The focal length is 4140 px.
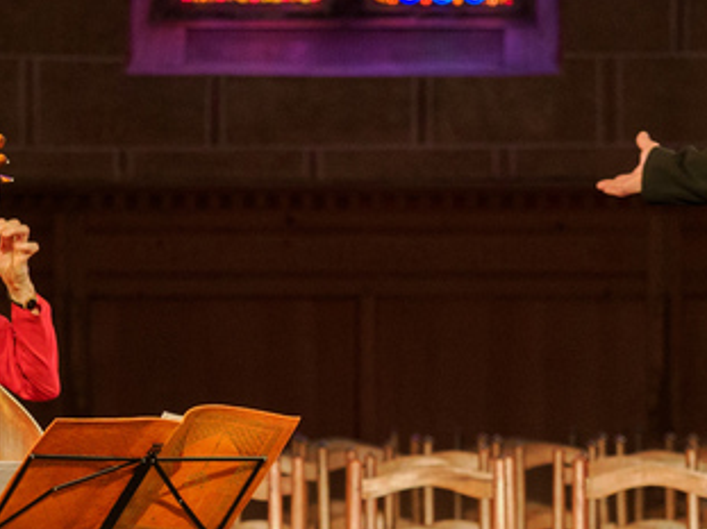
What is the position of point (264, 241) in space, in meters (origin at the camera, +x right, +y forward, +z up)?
(-0.42, 19.58, 0.11)

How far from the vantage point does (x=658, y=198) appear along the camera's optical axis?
7.96 m

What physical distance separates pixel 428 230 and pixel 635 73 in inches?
48.3

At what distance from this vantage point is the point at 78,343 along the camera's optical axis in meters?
19.4

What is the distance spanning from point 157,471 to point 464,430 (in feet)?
40.5

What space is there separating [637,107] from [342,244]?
154 centimetres

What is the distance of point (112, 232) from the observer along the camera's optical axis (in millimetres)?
19482

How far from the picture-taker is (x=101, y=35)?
63.4 feet

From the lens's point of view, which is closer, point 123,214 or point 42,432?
point 42,432

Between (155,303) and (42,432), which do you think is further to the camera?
(155,303)

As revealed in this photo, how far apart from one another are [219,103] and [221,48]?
420 millimetres

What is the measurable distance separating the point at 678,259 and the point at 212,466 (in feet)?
39.1

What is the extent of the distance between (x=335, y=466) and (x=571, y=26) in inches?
248

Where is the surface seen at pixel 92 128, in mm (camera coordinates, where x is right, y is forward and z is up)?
(-1212, 19229, 632)

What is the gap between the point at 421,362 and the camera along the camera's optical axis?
1969 centimetres

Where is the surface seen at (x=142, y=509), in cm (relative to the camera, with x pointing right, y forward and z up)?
(-39, 770, -46)

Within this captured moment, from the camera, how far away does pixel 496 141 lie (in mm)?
19394

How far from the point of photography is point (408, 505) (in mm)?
19261

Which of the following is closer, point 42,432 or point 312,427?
point 42,432

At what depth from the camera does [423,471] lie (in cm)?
1176

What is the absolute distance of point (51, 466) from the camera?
23.8ft
